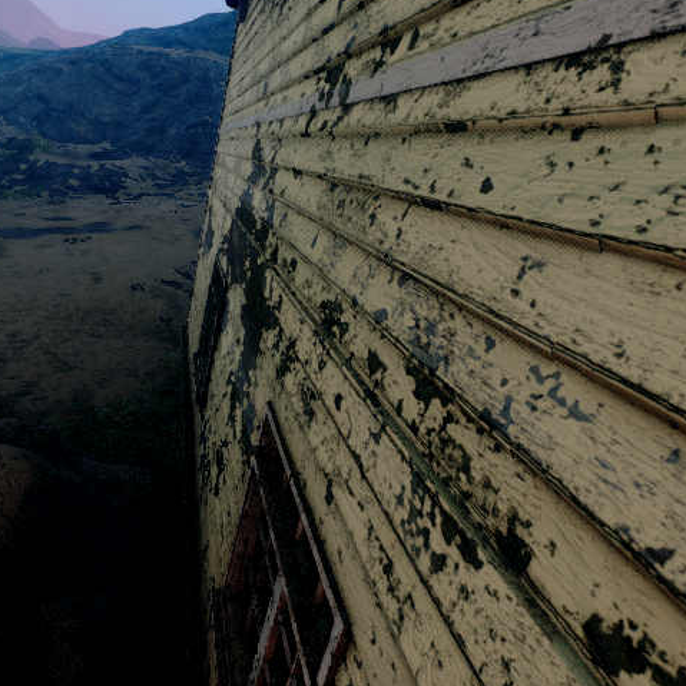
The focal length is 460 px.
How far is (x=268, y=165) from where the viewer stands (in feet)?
12.2

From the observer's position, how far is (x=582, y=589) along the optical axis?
0.77m

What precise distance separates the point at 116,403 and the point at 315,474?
7487mm

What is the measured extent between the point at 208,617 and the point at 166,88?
34861 mm

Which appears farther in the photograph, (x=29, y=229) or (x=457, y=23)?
(x=29, y=229)

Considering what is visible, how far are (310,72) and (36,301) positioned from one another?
11.2 m

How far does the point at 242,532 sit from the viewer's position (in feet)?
9.53

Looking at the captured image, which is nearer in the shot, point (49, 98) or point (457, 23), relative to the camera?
point (457, 23)

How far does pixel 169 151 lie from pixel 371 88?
2806cm

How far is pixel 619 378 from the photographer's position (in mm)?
727

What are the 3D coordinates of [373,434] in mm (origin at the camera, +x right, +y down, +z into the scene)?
(97, 291, 1465)

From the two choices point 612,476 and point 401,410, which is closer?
point 612,476

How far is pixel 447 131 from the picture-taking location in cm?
131

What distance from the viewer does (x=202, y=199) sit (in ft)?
67.0

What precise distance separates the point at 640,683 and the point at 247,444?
8.89 ft

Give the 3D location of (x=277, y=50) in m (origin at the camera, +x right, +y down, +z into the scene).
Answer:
(-0.58, -2.60, 4.03)

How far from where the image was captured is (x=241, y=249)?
4342mm

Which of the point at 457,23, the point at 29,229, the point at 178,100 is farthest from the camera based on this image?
the point at 178,100

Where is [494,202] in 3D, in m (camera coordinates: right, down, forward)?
(0.35, -0.33, 1.06)

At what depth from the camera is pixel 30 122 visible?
95.9 ft

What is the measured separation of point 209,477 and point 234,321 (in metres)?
1.51

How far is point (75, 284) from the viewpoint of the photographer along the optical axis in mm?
12557

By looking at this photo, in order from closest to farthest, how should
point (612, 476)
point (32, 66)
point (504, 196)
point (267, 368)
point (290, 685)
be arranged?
point (612, 476), point (504, 196), point (290, 685), point (267, 368), point (32, 66)
